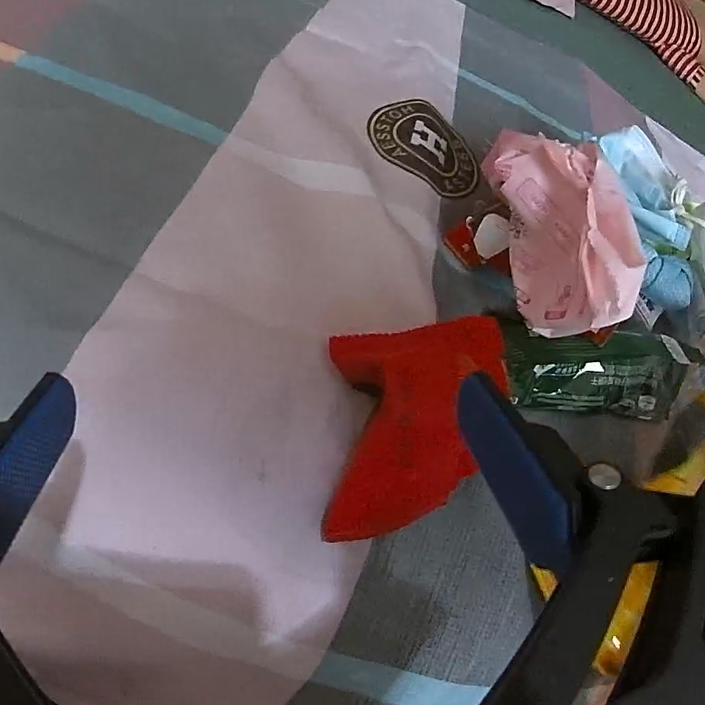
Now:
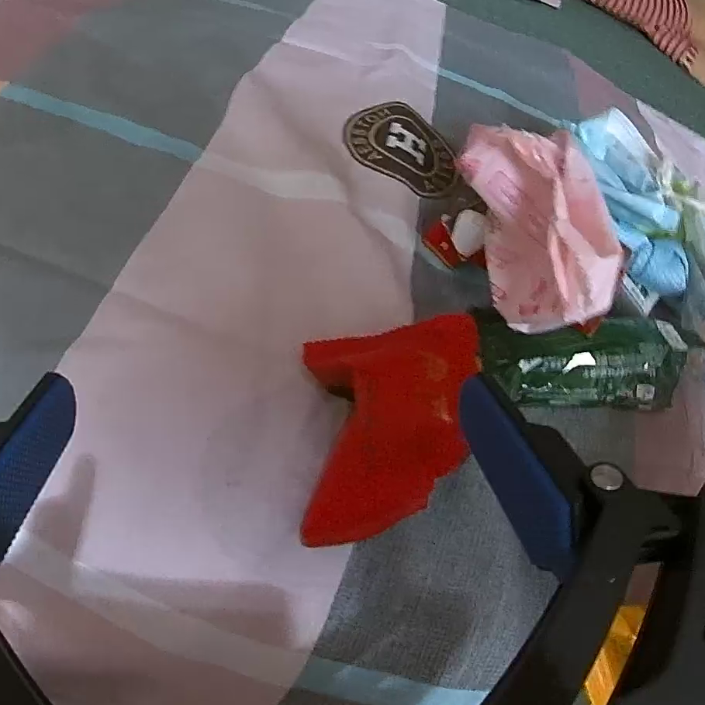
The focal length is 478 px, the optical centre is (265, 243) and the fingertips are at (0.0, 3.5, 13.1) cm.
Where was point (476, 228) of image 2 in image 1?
[500, 232]
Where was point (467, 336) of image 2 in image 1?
[493, 338]
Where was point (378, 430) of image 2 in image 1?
[404, 427]
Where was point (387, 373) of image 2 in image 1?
[414, 371]
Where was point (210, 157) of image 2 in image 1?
[236, 141]
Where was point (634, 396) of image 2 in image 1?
[635, 406]
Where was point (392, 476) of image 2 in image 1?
[415, 473]
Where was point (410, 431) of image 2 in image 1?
[436, 429]
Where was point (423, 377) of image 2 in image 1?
[452, 376]
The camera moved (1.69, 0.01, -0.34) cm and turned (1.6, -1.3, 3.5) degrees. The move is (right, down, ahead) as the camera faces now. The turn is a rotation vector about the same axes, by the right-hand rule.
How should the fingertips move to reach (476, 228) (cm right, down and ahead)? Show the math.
Match in image 1: (500, 232)
Lens distortion: too large to triangulate
Depth: about 21.4 cm
Right of the camera: about 10.2 cm
Down from the camera: about -0.7 cm
Offset = (right, down, depth) - fingertips = (10.2, -0.7, 21.4) - (0.0, 3.5, 13.1) = (10.2, -4.2, 8.3) cm
If I closed now, would that point be between the fingertips? no
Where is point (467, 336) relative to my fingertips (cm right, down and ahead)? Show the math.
Match in image 1: (493, 338)
Lens distortion: too large to triangulate
Depth: about 16.4 cm
Right of the camera: about 7.5 cm
Down from the camera: about 3.5 cm
Offset = (right, down, depth) - fingertips = (7.5, 3.5, 16.4) - (0.0, 3.5, 13.1) = (7.5, 0.0, 3.3) cm
If I closed now, would that point be between the fingertips? no
